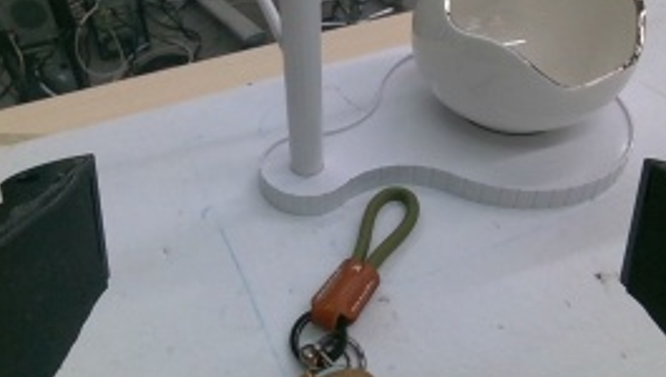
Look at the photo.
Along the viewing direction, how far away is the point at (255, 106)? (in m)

I'd say 0.396 m.

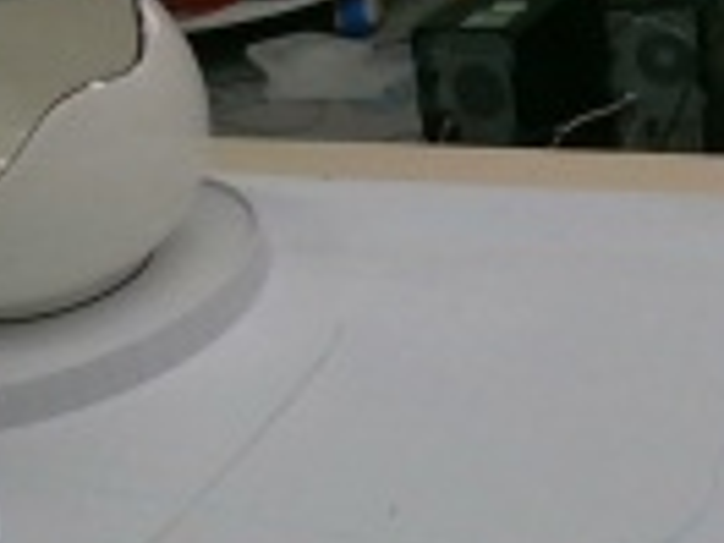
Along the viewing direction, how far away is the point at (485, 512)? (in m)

I'd say 0.293 m.

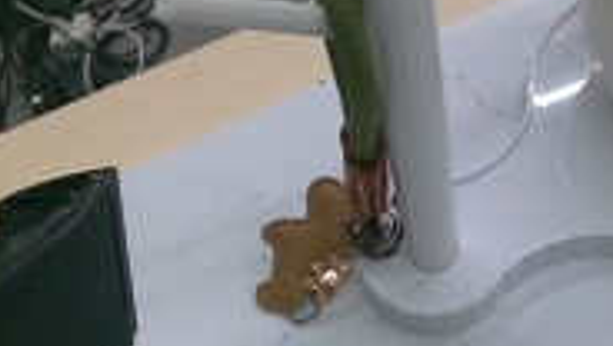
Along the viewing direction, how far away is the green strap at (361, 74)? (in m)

I'd say 0.188 m.

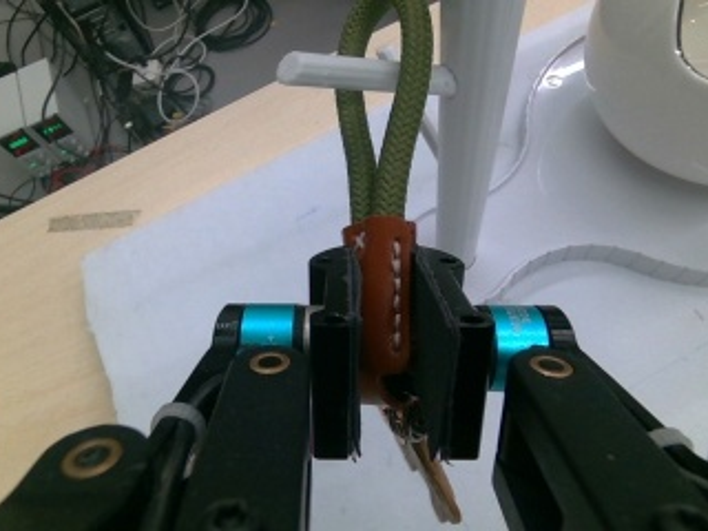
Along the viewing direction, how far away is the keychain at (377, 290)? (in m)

I'd say 0.093 m.

